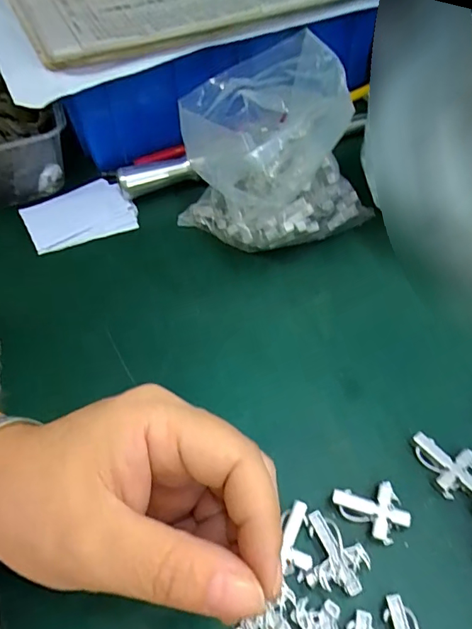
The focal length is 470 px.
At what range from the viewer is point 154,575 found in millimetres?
137

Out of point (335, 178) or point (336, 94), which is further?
point (335, 178)

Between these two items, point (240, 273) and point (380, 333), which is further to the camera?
point (240, 273)

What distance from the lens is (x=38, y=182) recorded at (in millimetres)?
387

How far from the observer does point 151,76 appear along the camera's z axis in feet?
1.14

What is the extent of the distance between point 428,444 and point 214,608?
143 mm

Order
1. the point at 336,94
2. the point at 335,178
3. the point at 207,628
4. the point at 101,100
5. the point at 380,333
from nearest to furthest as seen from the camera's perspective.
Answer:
the point at 207,628
the point at 336,94
the point at 380,333
the point at 335,178
the point at 101,100

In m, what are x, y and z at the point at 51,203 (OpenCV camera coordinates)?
(-0.153, -0.092, 0.389)

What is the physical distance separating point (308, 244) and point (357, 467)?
0.16m

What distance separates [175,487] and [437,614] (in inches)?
4.99

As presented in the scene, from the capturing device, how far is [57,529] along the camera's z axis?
0.459 ft

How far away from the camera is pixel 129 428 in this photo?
0.16m

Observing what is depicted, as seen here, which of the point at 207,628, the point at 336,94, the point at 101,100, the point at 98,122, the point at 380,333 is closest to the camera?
the point at 207,628

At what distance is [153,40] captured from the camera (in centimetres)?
33.4

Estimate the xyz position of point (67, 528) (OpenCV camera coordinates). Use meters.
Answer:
(-0.050, 0.063, 0.139)

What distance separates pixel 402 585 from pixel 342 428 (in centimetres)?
7.4

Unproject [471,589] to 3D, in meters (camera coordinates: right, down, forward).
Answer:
(0.101, 0.119, 0.202)

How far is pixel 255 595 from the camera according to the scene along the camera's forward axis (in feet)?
0.47

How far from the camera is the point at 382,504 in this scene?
0.22 meters

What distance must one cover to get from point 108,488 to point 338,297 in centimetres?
20.3

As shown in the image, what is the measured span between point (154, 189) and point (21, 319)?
0.474 feet

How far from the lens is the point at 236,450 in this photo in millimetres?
153

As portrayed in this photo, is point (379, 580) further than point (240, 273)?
No
